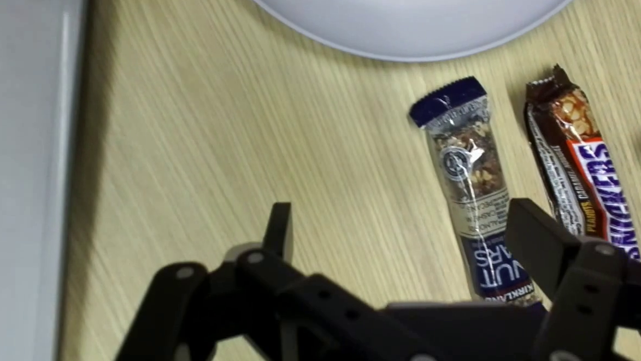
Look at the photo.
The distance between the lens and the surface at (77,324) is 26.0 cm.
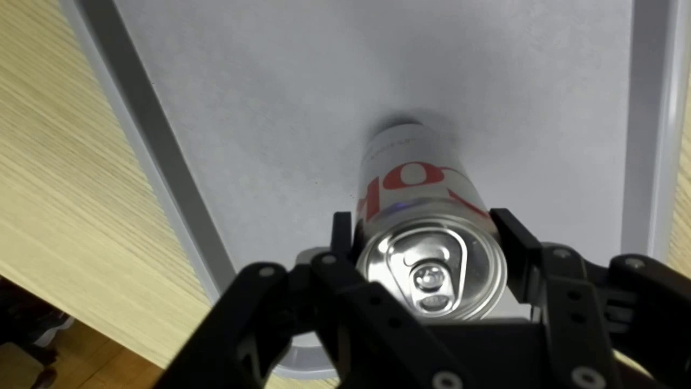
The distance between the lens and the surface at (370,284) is 10.0 cm.
